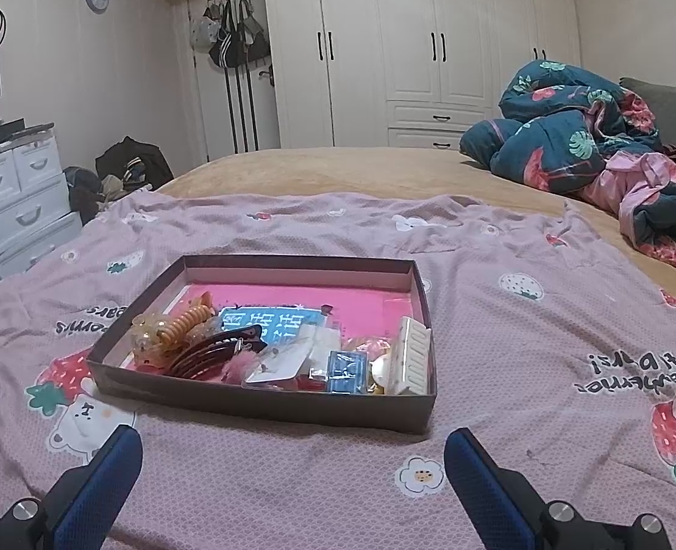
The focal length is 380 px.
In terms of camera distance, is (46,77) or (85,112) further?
(85,112)

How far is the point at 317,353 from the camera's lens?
31.7 centimetres

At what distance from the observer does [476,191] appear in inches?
38.48

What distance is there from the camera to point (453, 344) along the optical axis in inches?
13.78

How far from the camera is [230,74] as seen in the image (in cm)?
296.3

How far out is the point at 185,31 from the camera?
274.8cm

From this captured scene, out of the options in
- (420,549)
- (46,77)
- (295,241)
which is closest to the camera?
(420,549)

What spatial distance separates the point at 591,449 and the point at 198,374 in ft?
1.143

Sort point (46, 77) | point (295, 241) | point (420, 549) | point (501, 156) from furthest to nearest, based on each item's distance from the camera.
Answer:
point (46, 77)
point (501, 156)
point (295, 241)
point (420, 549)

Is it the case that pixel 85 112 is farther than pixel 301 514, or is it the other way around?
pixel 85 112

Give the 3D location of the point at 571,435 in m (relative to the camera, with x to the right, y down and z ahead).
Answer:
(0.190, 0.116, 0.234)

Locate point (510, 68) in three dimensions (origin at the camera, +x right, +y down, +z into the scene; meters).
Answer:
(1.310, -1.563, 2.269)

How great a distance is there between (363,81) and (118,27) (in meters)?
1.871

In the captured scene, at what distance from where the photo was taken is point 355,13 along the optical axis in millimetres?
2219

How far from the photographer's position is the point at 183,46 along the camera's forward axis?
2.814m

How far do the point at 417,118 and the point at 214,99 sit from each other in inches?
72.55

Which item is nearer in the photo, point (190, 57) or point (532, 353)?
point (532, 353)

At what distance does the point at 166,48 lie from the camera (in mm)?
2645

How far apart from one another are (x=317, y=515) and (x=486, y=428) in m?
0.144

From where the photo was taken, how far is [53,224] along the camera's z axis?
127.5cm

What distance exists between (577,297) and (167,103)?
3326 millimetres

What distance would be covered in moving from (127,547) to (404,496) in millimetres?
183

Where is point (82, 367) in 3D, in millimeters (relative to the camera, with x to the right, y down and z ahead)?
(-270, 91, 321)
